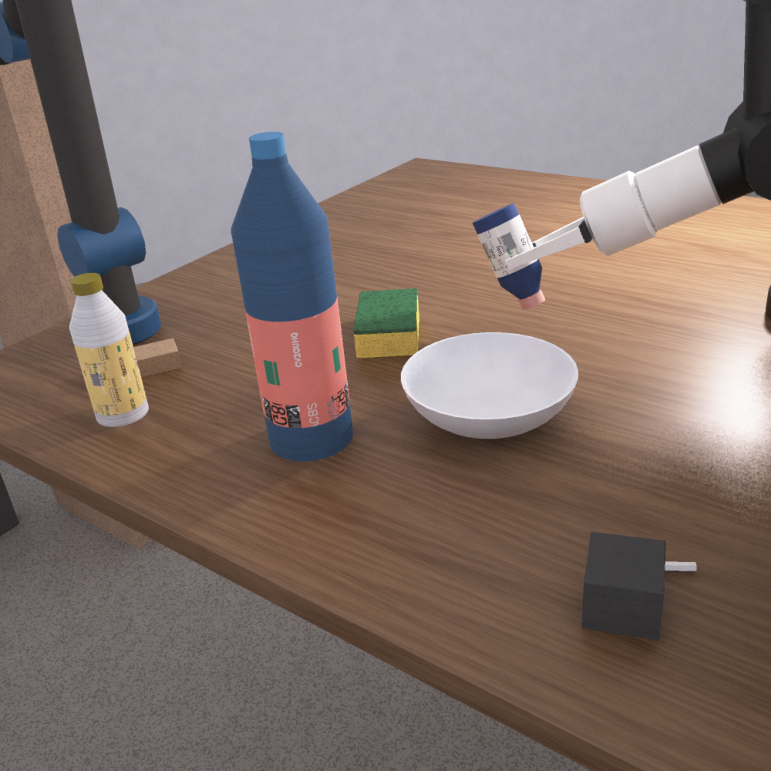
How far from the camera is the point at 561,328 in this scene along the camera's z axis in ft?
3.463

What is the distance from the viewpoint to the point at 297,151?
3734 millimetres

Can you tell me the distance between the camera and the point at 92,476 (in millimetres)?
859

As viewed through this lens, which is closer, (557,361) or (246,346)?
(557,361)

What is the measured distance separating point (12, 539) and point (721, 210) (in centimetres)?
191.5

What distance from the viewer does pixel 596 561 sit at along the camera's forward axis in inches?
24.67

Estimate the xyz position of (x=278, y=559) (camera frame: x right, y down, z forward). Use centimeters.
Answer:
(-9.1, 14.8, 72.8)

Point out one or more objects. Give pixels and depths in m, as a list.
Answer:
- block [624, 585]: 0.603 m
- bowl [489, 383]: 0.939 m

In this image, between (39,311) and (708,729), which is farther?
(39,311)

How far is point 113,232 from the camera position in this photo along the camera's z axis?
1.061 metres

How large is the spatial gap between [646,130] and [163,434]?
12.647 feet

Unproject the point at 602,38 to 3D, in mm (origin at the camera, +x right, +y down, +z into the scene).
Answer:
(997, -1595, 3919)

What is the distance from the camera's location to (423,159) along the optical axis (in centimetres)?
176.3

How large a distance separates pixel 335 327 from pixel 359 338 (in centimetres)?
20.7

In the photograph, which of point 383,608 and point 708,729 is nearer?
point 708,729

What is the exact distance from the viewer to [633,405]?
891 millimetres

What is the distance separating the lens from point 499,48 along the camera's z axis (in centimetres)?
379.7

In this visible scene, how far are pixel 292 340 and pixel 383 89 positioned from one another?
10.486 ft
